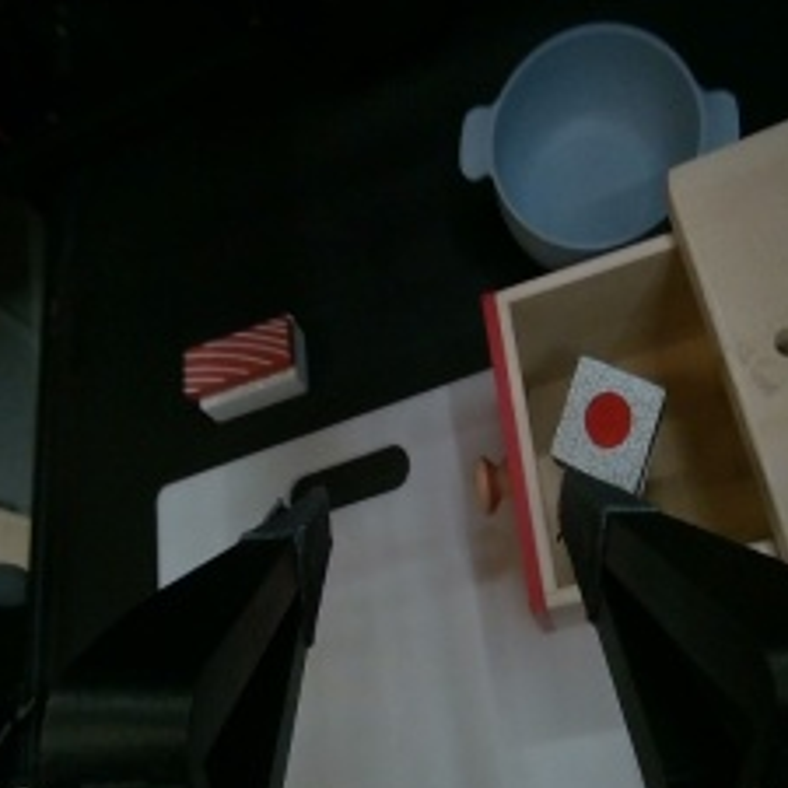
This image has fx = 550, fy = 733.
<question>The salmon toy would linger in the frame longest under a pan in which direction, left or right?</question>
<answer>Left</answer>
<question>From the camera, which is not to the right of the other, the toy sushi or the salmon toy?</question>
<answer>The salmon toy</answer>
